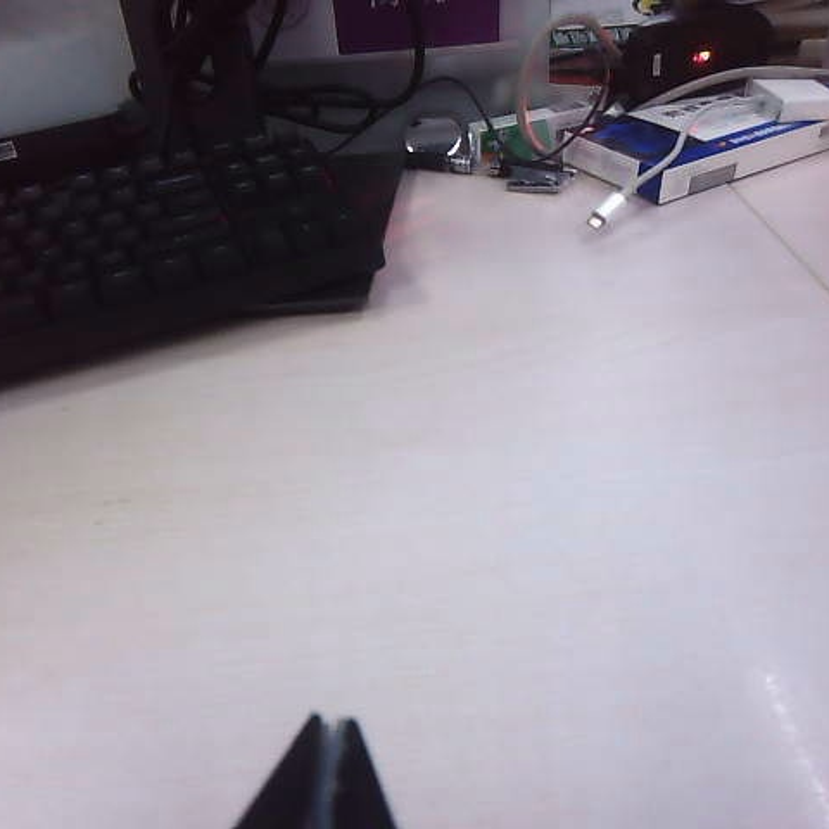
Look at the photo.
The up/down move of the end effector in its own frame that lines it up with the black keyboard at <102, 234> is 0.035 m down.
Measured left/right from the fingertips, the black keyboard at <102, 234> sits 0.152 m to the left.
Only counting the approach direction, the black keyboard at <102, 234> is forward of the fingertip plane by 0.336 m.
